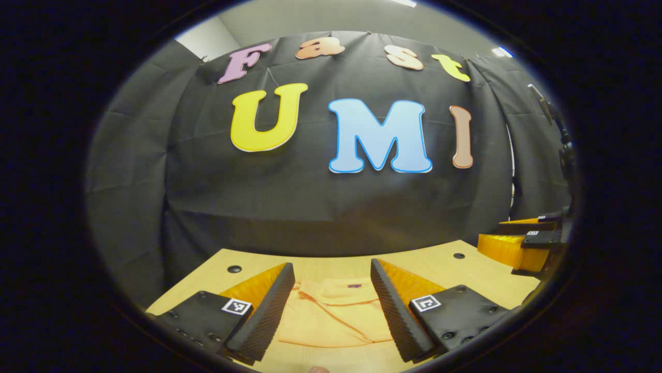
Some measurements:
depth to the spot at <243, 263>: 19.5 inches
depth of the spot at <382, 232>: 23.5 inches
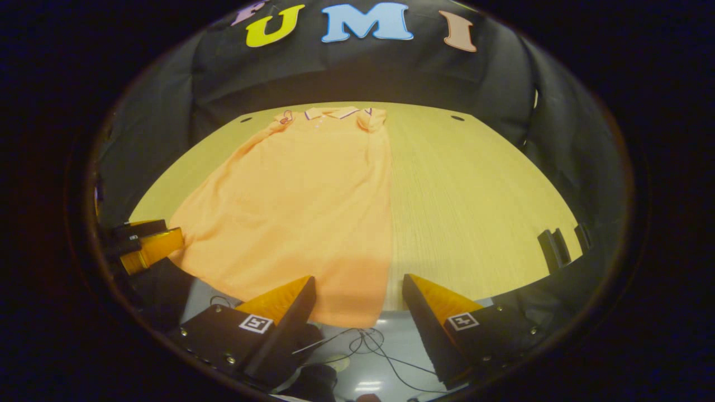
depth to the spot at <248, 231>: 7.1 inches
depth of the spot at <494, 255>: 6.1 inches
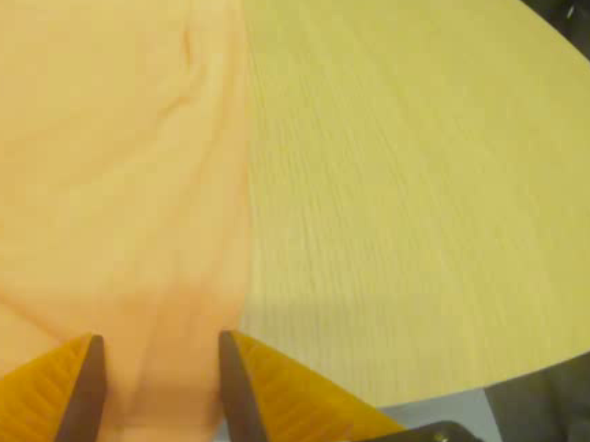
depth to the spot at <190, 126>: 8.5 inches
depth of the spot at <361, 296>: 7.2 inches
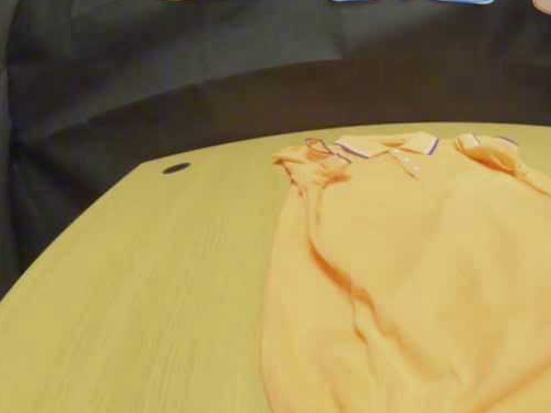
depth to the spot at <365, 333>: 7.5 inches
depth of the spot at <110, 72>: 29.8 inches
